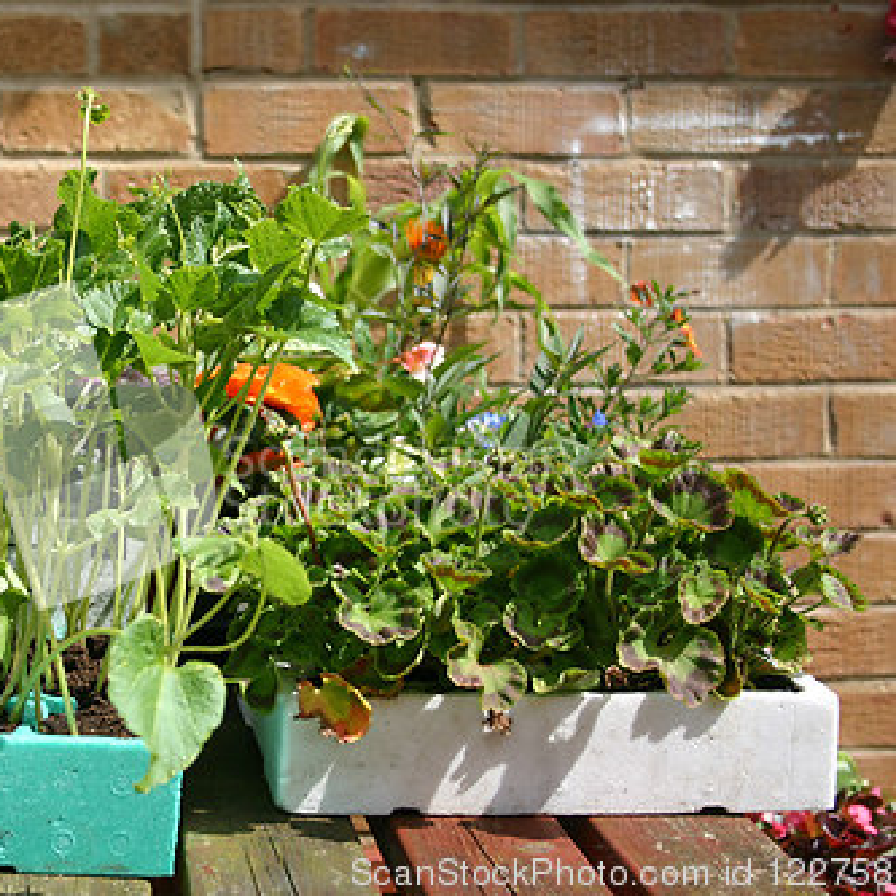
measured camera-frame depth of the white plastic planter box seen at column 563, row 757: 1.58 metres
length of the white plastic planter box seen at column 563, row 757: 0.46 metres
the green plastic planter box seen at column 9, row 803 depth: 1.43 metres
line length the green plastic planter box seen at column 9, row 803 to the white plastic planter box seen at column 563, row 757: 0.46 metres
